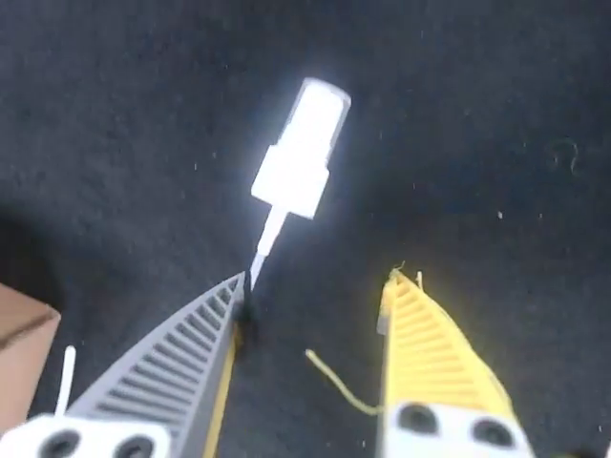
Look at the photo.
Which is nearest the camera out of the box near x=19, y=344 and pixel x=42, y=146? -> the box near x=19, y=344
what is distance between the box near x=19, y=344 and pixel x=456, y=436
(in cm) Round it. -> 15 cm
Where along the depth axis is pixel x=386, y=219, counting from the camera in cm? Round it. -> 17 cm
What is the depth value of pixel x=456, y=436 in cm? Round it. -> 7 cm
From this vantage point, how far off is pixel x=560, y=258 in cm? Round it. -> 16 cm
